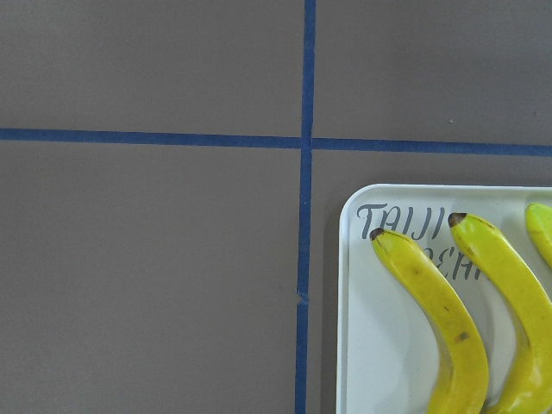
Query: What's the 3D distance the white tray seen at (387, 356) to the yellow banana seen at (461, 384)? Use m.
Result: 0.061 metres.
